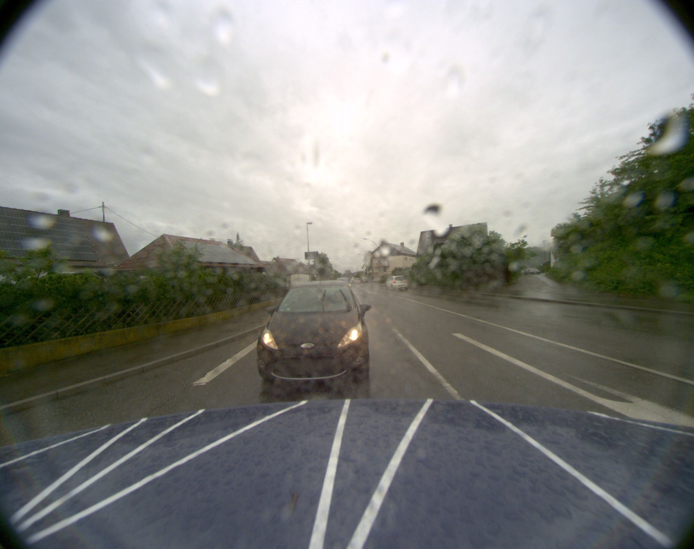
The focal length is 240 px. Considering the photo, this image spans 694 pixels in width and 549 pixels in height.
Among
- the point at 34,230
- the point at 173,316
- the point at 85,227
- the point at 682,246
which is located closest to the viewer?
the point at 173,316

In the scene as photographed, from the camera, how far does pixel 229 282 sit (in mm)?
9859

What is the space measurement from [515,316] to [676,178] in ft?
30.5

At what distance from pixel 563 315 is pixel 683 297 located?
4.96 meters

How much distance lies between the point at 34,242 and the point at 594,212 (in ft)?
139

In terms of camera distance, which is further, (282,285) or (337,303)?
(282,285)

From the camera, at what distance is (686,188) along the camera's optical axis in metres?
9.57

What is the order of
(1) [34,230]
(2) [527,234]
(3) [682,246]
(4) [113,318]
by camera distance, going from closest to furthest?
(4) [113,318] → (3) [682,246] → (1) [34,230] → (2) [527,234]

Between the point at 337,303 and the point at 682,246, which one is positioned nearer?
the point at 337,303

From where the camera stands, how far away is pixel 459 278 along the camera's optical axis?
22.2 m

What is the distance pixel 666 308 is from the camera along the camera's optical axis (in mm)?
9785

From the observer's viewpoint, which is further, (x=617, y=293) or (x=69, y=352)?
(x=617, y=293)

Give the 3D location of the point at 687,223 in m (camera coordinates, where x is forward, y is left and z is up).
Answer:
(11.62, -16.20, 2.53)

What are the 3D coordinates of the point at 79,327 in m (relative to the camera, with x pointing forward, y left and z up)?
(5.51, 6.07, -1.13)

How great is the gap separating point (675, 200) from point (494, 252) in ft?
31.4

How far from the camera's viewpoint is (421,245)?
1584 inches

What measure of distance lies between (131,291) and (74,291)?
0.94 meters

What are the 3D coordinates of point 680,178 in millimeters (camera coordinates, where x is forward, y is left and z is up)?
(9986, -13610, 4051)

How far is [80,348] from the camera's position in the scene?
5.21 metres

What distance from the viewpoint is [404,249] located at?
236ft

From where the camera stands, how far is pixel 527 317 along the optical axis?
867 centimetres

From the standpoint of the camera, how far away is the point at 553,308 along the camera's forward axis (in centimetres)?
1028

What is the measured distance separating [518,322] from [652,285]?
307 inches
